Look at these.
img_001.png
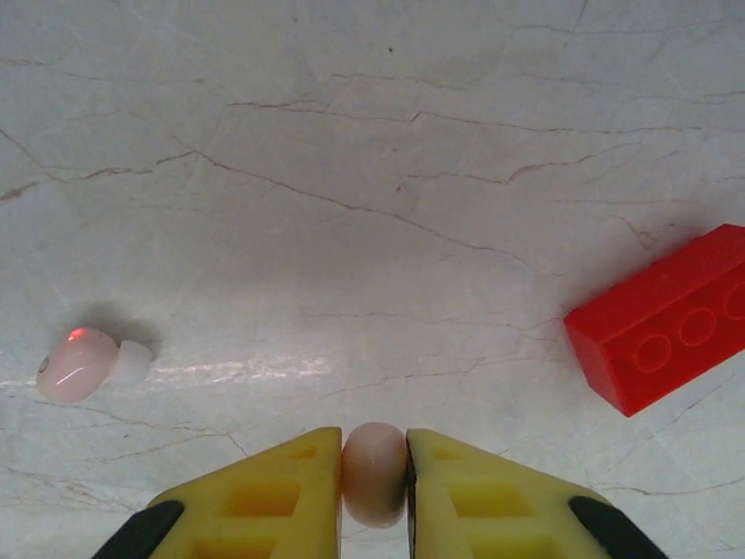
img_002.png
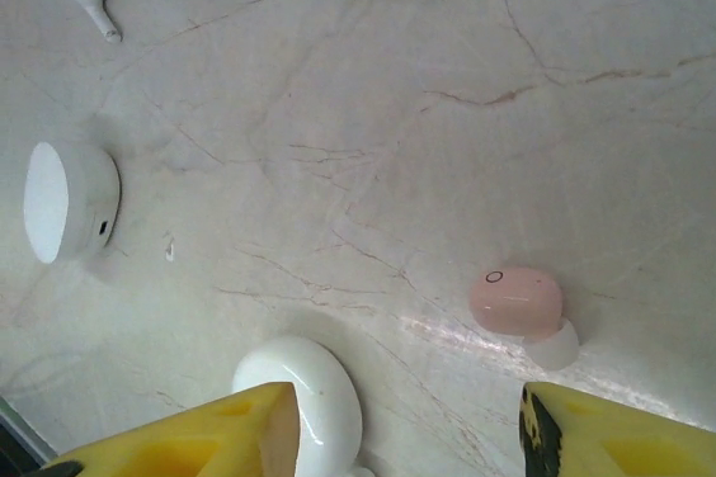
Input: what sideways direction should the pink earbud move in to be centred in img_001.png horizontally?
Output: right
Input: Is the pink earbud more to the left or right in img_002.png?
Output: right
